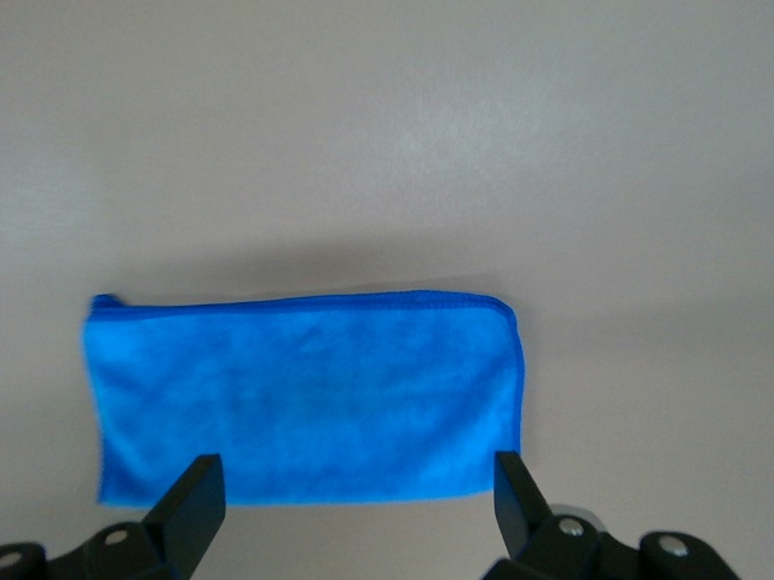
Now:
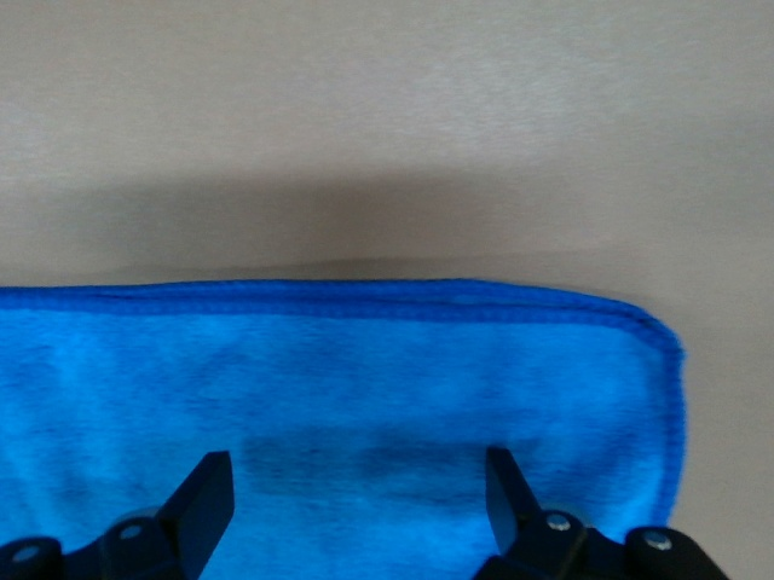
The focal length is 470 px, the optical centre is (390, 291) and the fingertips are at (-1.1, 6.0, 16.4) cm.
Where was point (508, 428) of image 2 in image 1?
[445, 359]
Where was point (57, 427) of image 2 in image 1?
[230, 370]
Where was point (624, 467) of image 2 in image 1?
[500, 373]
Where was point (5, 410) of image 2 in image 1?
[207, 363]
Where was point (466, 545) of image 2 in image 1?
[430, 421]
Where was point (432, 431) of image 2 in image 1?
[409, 363]
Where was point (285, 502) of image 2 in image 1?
[342, 403]
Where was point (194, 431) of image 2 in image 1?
[296, 370]
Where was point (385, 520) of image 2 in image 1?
[390, 408]
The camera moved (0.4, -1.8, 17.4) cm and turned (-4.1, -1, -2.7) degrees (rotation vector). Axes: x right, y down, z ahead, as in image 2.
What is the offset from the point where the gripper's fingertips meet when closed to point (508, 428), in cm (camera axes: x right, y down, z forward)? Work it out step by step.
Same point in image 1: (445, 359)
Lens distortion: small
Without the rotation = (445, 359) rotated by (4.1, 1, 2.7) degrees = (450, 328)
Parallax in y = 328 − 428 = -100 px
Pixels from centre = 328 − 291 = 37 px
Depth = (focal length × move down − pixels from centre × move ahead) / parallax = (470 × (-1.8) − 37 × 17.4) / (-100) = (-846 − 643.8) / (-100) = -1489.8 / (-100) = 14.9 cm
Right of the camera = (x − centre x) × depth / focal length = (508 − 390) × 14.9 / 470 = 3.7 cm
Down from the camera = (y − centre y) × depth / focal length = (428 − 291) × 14.9 / 470 = 4.3 cm
Offset = (right, down, depth) − fingertips = (3.7, 4.3, 14.9) − (-1.1, 6.0, 16.4) = (4.8, -1.7, -1.5) cm
Between the fingers? maybe
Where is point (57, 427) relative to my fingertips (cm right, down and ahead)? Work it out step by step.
Same point in image 1: (230, 370)
Lens distortion: small
Without the rotation = (230, 370) rotated by (4.1, 1, 2.7) degrees = (238, 328)
Parallax in x = 238 − 57 = 181 px
Pixels from centre = 238 − 390 = -152 px
Depth = (focal length × move right − pixels from centre × move ahead) / parallax = (470 × 0.4 − (-152) × 17.4) / 181 = (188 − (-2644.8)) / 181 = 2832.8 / 181 = 15.7 cm
Right of the camera ≈ -11.3 cm
Down from the camera ≈ 4.6 cm
Offset = (right, down, depth) − fingertips = (-11.3, 4.6, 15.7) − (-1.1, 6.0, 16.4) = (-10.2, -1.4, -0.7) cm
Between the fingers? no
